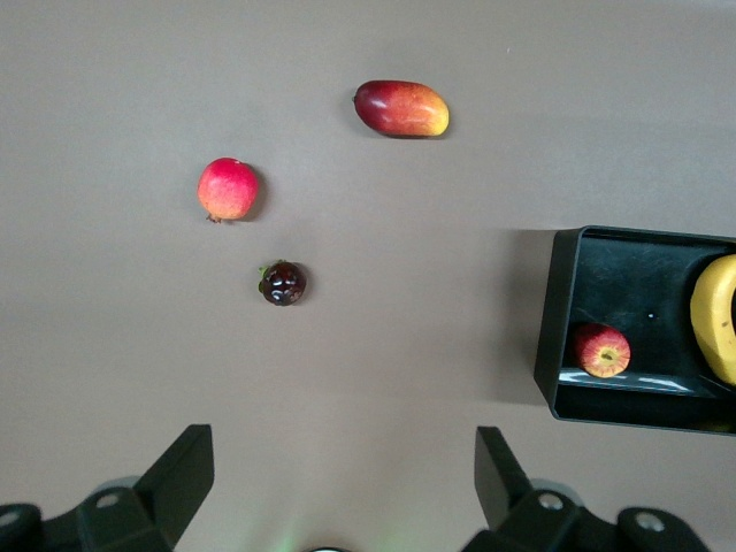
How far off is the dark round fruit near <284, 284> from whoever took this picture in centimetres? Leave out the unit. 59.3
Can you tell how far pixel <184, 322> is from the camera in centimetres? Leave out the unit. 65.9
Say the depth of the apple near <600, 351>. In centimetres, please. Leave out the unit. 57.1
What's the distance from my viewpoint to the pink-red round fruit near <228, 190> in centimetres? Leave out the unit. 55.8
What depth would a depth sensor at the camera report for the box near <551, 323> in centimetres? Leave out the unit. 58.9
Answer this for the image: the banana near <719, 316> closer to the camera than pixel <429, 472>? Yes.
